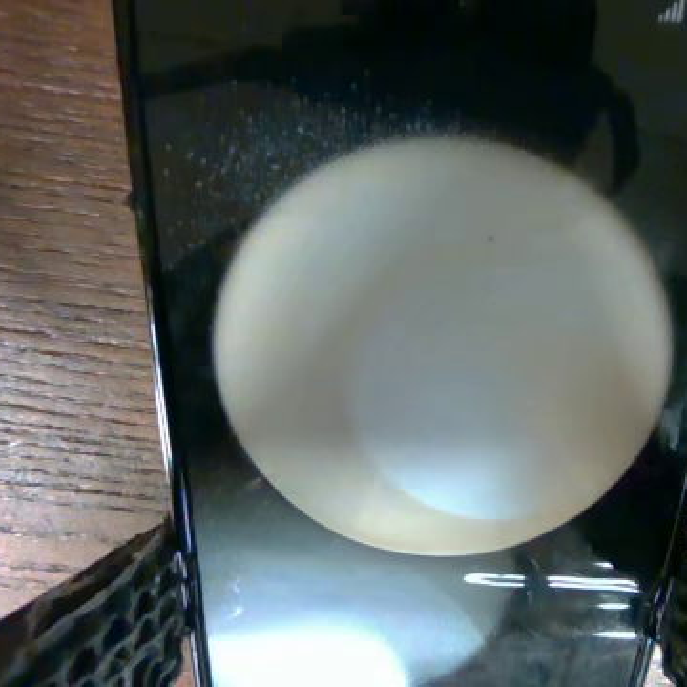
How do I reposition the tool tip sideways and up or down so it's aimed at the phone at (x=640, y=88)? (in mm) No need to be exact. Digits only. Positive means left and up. -22, 68
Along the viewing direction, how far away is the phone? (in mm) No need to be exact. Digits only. 64
